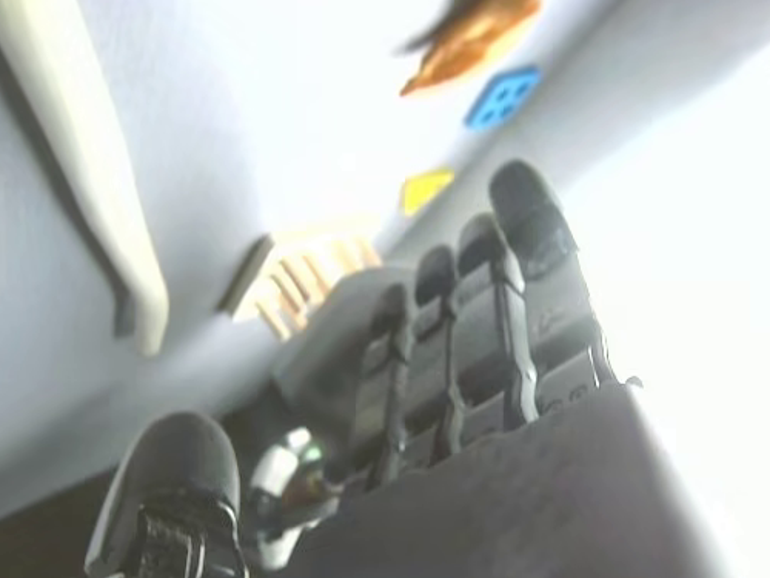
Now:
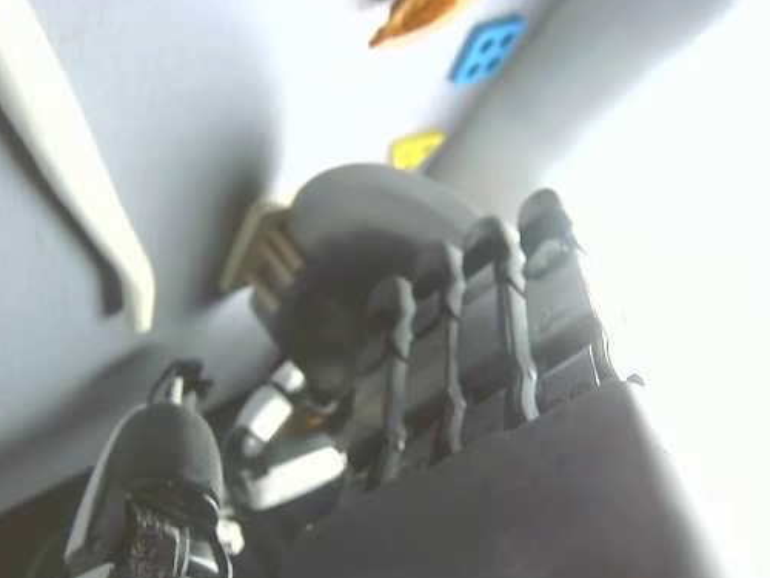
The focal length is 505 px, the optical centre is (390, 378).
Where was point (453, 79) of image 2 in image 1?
[469, 123]
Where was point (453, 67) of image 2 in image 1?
[470, 112]
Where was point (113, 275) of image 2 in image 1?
[128, 299]
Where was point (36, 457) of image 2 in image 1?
[27, 473]
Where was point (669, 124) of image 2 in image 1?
[671, 175]
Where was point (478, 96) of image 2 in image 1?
[489, 139]
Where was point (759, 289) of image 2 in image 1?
[751, 333]
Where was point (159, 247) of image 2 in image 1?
[176, 274]
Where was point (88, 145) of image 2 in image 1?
[127, 182]
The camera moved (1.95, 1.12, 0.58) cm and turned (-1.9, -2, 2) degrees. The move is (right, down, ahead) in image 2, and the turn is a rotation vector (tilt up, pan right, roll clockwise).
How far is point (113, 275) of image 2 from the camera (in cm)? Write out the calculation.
Same point in image 1: (128, 299)
Lens distortion: small
Without the rotation = (128, 299) rotated by (1.9, 2, -2) degrees = (146, 292)
Disparity in x = 146 - 113 = 33 px
Pixels from centre = 146 - 390 = -244 px
Depth = (focal length * move right - pixels from centre * move ahead) / disparity = (505 * 1.95 - (-244) * 0.58) / 33 = (984.75 - (-141.52)) / 33 = 1126.27 / 33 = 34.1 cm
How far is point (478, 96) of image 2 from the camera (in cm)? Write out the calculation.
Same point in image 1: (489, 139)
Lens distortion: small
Without the rotation = (489, 139) rotated by (1.9, 2, -2) degrees = (500, 113)
Disparity in x = 500 - 478 = 22 px
Pixels from centre = 500 - 390 = 110 px
Depth = (focal length * move right - pixels from centre * move ahead) / disparity = (505 * 1.95 - 110 * 0.58) / 22 = (984.75 - 63.8) / 22 = 920.95 / 22 = 41.9 cm
